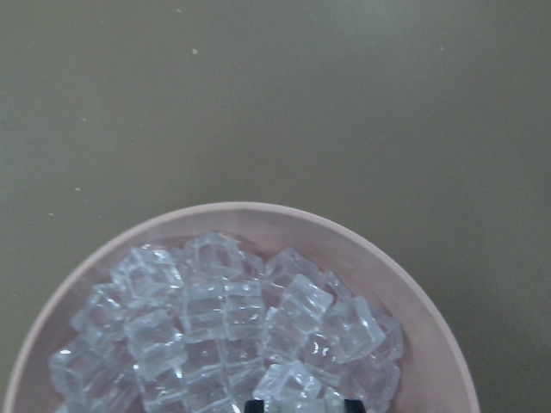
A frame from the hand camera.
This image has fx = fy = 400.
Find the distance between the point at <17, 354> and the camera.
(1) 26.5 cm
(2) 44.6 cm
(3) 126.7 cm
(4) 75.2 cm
1

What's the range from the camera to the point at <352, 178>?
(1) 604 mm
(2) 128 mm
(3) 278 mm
3

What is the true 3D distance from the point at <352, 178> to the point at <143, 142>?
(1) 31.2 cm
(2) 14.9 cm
2

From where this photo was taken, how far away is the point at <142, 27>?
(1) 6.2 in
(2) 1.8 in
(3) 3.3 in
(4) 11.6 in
4

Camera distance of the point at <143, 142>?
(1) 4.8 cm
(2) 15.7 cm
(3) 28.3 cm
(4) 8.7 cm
3

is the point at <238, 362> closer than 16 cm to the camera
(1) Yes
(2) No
2

